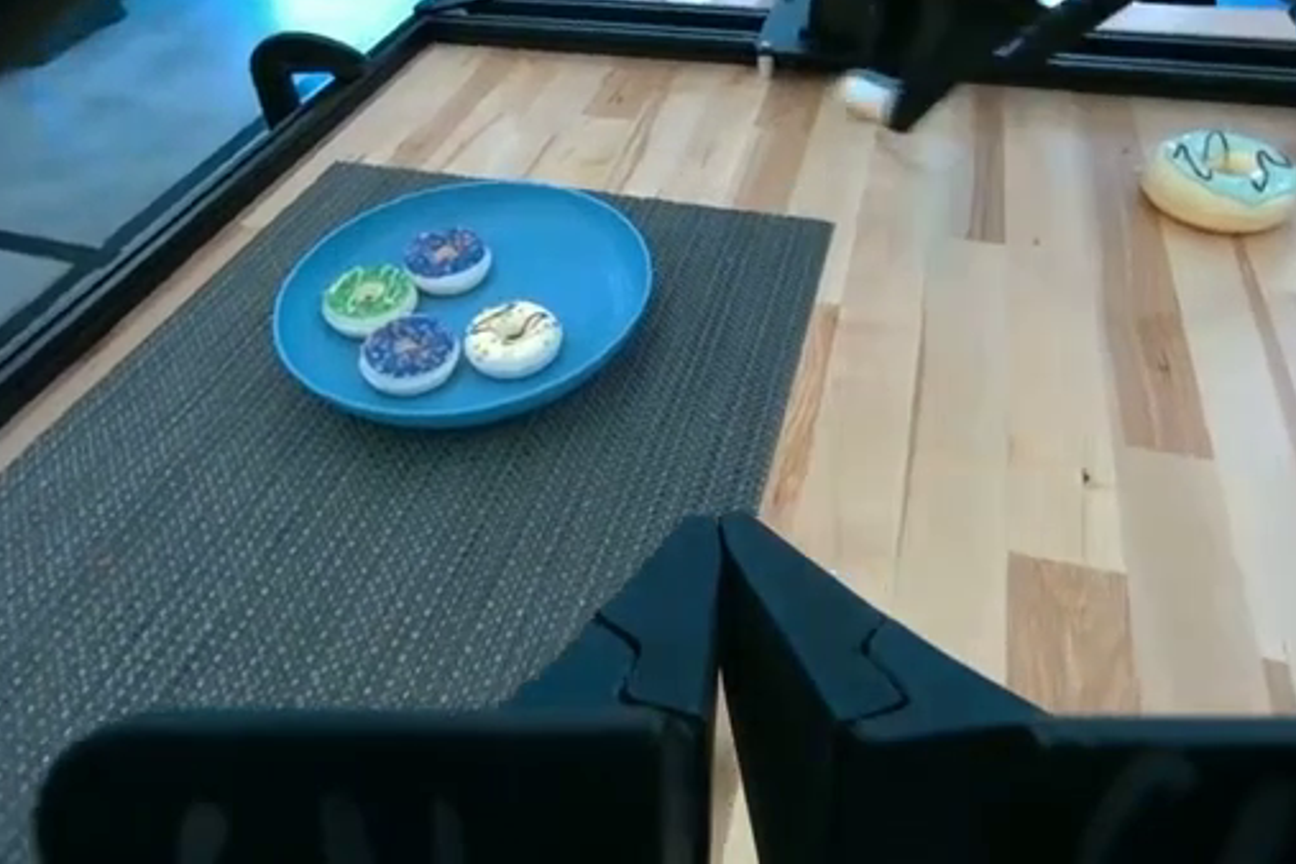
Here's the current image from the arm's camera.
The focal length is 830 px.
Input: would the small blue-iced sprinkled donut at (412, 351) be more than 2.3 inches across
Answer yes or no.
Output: no
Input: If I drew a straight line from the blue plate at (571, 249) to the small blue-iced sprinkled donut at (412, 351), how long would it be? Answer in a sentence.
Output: That's roughly 4.8 inches.
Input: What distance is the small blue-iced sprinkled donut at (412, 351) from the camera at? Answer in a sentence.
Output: I'd estimate 16.2 inches.
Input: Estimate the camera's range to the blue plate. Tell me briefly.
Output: Estimated at 19.0 inches.
